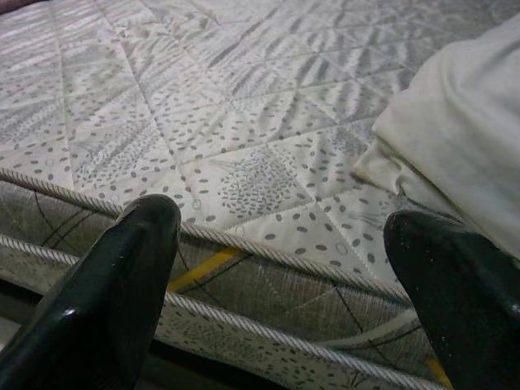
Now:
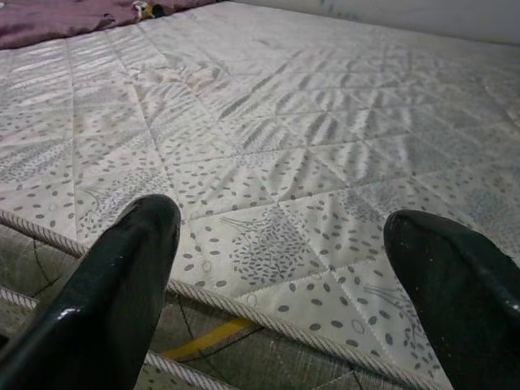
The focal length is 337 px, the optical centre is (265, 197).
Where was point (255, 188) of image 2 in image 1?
[243, 131]
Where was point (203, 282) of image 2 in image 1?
[194, 219]
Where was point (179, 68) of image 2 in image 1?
[166, 21]
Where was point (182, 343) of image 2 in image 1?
[179, 275]
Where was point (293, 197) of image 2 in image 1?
[281, 137]
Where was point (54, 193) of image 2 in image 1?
[50, 150]
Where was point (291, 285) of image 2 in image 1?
[277, 216]
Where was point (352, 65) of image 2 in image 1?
[347, 4]
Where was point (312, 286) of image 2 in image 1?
[297, 215]
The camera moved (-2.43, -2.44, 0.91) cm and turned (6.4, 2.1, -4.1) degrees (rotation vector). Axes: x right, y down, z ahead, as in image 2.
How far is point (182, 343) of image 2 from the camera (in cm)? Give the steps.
In image 1: (179, 275)
Lens distortion: small
Without the rotation = (179, 275) rotated by (-6.4, -2.1, 4.1) degrees = (156, 310)
Shift in y = 310 − 343 = -33 px
Pixels from centre = 310 − 197 = 113 px
Depth = (focal length × move down − pixels from centre × move ahead) ÷ shift = (337 × (-2.44) − 113 × 0.91) ÷ (-33) = (-822.28 − 102.83) ÷ (-33) = -925.11 ÷ (-33) = 28.0 cm
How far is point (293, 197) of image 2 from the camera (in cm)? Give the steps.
In image 1: (281, 137)
Lens distortion: small
Without the rotation = (281, 137) rotated by (-6.4, -2.1, 4.1) degrees = (271, 176)
Shift in x = 271 − 293 = -22 px
Pixels from centre = 271 − 265 = 6 px
Depth = (focal length × move right − pixels from centre × move ahead) ÷ shift = (337 × (-2.43) − 6 × 0.91) ÷ (-22) = (-818.91 − 5.46) ÷ (-22) = -824.37 ÷ (-22) = 37.5 cm
